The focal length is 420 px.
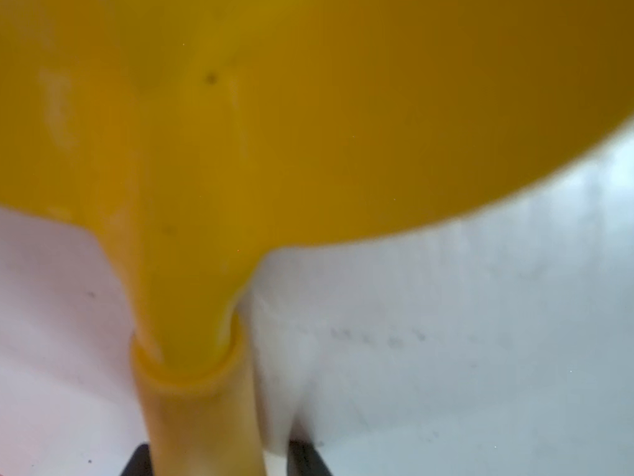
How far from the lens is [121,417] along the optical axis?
0.103 m

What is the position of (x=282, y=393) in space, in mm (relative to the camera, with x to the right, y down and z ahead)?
(-7, 28, 81)

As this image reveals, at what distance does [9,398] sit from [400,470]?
0.108 meters

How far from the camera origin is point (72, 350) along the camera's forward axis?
0.268ft

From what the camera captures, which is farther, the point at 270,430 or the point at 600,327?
the point at 270,430

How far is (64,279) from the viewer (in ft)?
0.212

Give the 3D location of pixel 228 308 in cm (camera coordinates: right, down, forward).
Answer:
(-1.3, 1.0, 5.9)

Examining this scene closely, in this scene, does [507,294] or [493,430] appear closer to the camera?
[507,294]

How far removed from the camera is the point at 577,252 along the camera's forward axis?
5.1 cm

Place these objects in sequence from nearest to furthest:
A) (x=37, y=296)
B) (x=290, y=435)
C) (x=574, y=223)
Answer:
(x=574, y=223) < (x=37, y=296) < (x=290, y=435)

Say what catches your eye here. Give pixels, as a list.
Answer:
- yellow shovel [204, 60]

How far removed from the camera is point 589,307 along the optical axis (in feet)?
0.187

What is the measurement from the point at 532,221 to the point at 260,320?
0.124 feet

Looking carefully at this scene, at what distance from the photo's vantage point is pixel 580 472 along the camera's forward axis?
84 millimetres

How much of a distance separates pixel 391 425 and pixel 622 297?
0.044m

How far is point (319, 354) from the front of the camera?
0.070 metres

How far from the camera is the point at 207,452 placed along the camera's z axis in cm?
6.7

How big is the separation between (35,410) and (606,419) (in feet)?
0.434
